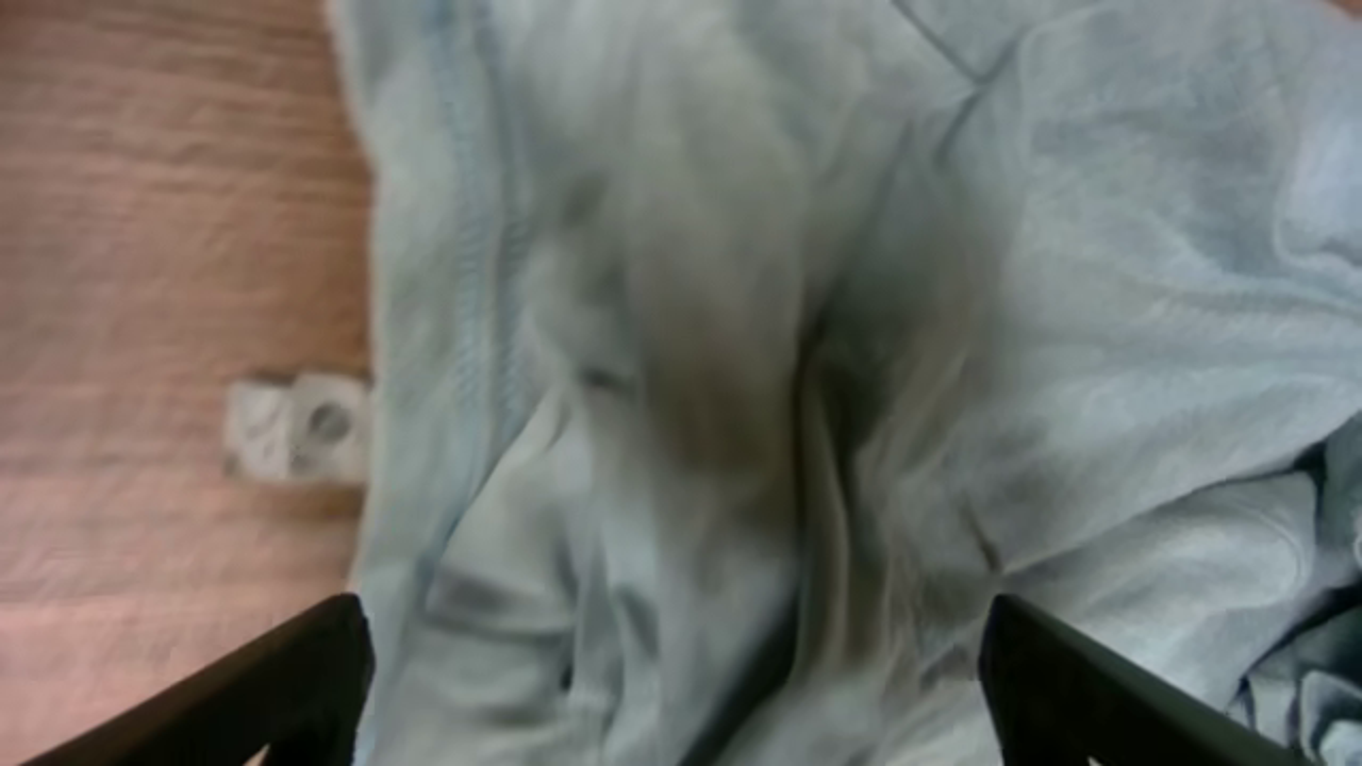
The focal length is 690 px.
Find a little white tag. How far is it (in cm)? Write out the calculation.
Pixel: (299, 426)
Endpoints: (296, 375), (296, 484)
Size in the image = 484 - 375 = 109 px
Real size ≈ 1.8 cm
Distance = focal length × real size / size in the image = 690 × 1.8 / 109 = 11.4 cm
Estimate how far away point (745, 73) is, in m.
0.110
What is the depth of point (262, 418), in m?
0.105
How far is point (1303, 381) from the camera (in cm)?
16.0
